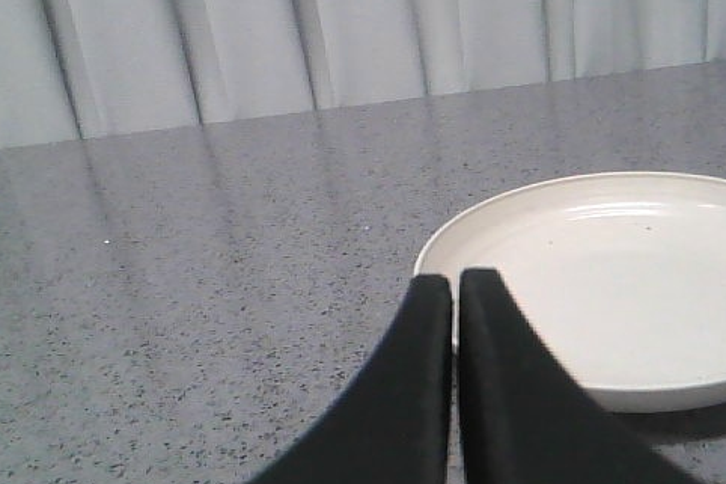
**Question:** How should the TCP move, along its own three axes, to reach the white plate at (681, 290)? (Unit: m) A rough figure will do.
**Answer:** 0.11 m right, then 0.12 m down, then 0.20 m forward

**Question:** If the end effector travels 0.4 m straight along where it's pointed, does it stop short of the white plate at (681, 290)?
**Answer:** No

